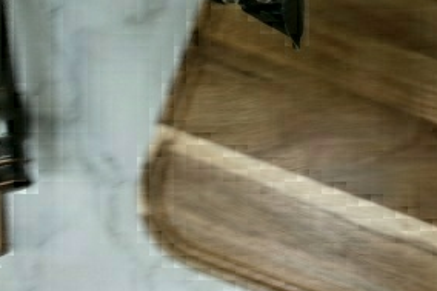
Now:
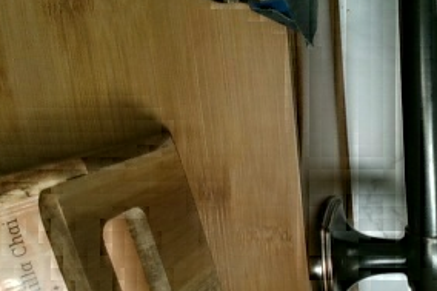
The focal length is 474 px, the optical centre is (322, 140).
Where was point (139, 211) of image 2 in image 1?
out of view
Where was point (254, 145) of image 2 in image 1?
out of view
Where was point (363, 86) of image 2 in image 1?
hidden
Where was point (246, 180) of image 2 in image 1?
out of view
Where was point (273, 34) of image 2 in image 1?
out of view
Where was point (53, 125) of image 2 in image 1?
out of view
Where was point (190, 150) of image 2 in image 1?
out of view
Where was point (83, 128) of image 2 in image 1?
out of view
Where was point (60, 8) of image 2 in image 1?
out of view
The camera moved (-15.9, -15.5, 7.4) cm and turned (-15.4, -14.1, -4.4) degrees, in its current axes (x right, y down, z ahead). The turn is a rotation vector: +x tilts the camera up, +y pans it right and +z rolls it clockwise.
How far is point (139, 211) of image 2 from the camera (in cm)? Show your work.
Match in image 1: out of view, so can't triangulate
Estimated depth ~ 15.0 cm
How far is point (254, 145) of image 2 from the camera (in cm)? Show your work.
Match in image 1: out of view, so can't triangulate
Estimated depth ~ 17.0 cm
